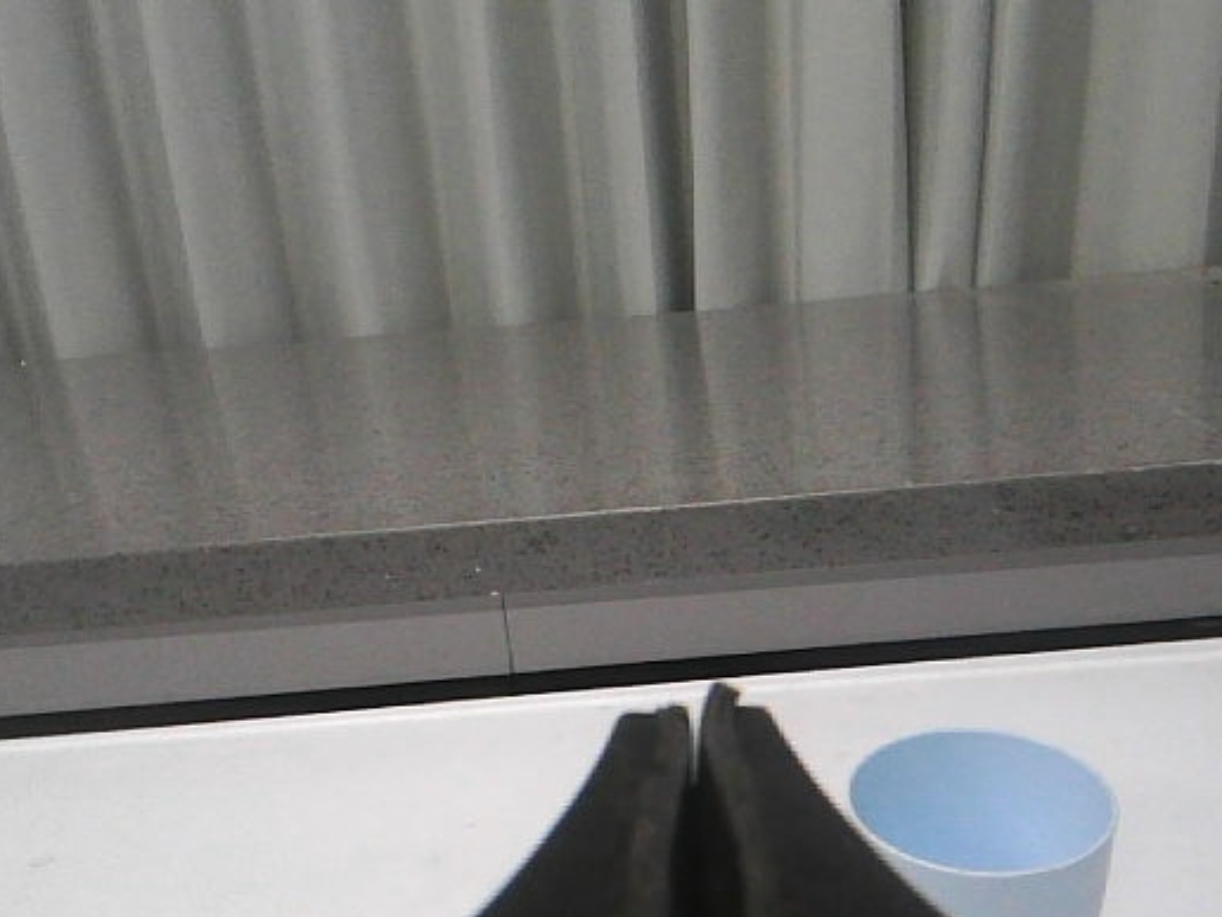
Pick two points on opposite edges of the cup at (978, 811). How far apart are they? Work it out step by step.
Actual size ≈ 7.6 cm
Edges: (888, 743), (1102, 904)
Apparent size = √((1102 − 888)² + (904 − 743)²) = 268 px
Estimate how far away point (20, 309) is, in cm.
114.0
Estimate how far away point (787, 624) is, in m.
0.595
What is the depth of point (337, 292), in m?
1.136
